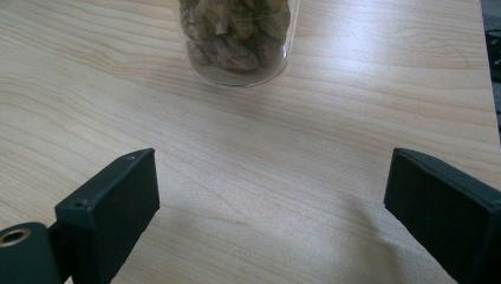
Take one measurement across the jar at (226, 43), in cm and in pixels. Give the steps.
Actual size ~ 5.7 cm
Edge pixels: (184, 43), (292, 43)
Apparent size = 292 - 184 = 108 px
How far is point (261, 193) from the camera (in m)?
0.112
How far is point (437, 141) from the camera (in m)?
0.126
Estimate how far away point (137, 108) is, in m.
0.136
